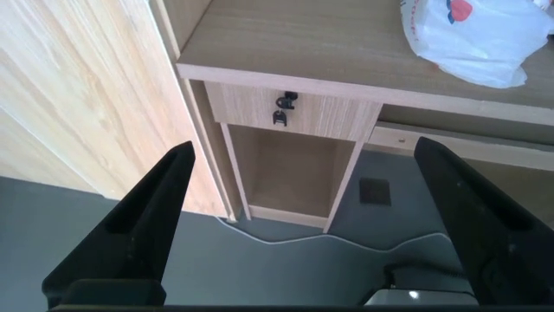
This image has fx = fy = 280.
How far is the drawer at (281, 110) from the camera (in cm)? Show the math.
True size ≈ 26.2 cm
Endpoints: (211, 102), (371, 122)
Apparent size = √((371 − 211)² + (122 − 102)²) = 161 px
Depth = focal length × true size ÷ apparent size = 280 × 26.2 ÷ 161 = 45.6 cm
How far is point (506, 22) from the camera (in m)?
0.304
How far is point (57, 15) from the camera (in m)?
0.371
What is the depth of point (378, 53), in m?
0.411
